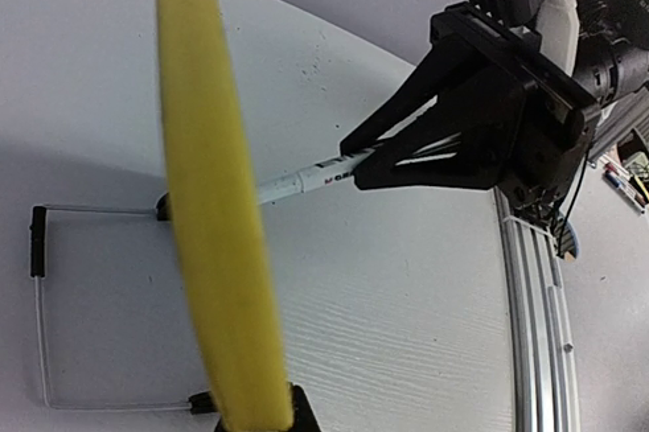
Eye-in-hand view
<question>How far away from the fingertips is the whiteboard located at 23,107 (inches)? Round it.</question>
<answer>15 in from the fingertips.</answer>
